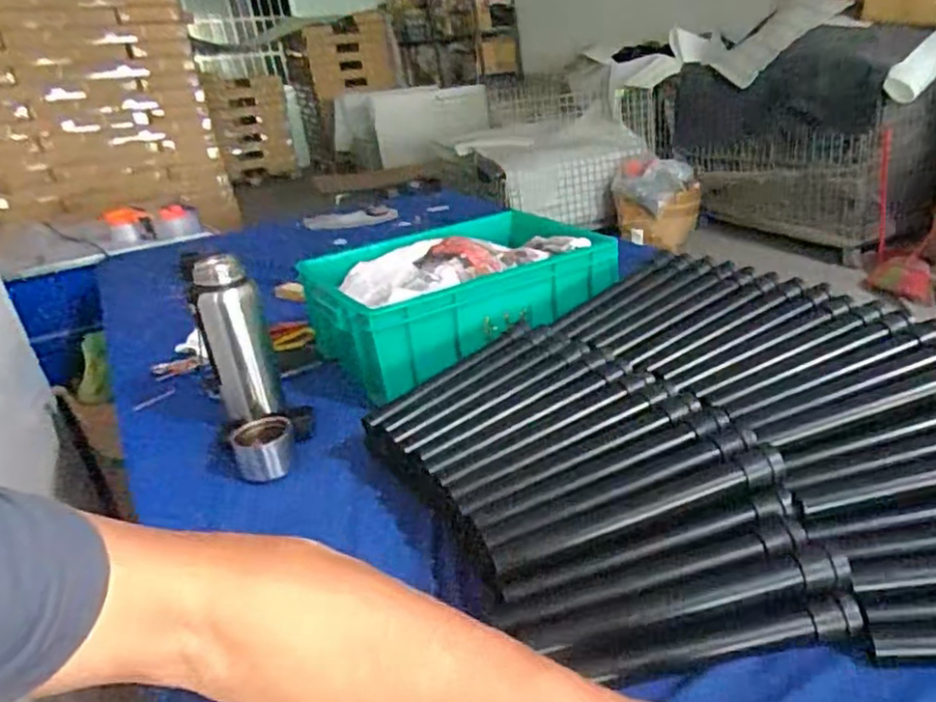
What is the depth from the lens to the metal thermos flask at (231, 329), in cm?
80.4
